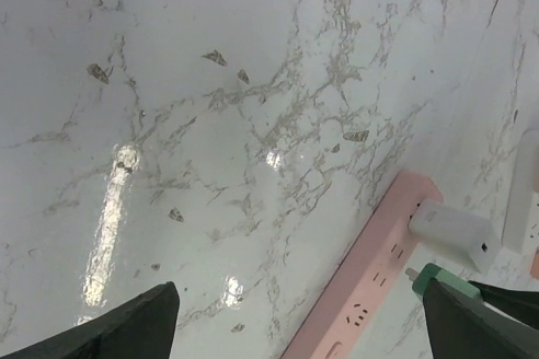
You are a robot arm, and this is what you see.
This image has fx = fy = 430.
> Which sideways error, right or left from the camera's view, does the white plug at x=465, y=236 have when the gripper is the reference?
Options: right | left
right
> To reach the pink power strip starting at the white plug, which would be the wrong way to move in the image, right or left?
Options: right | left
right
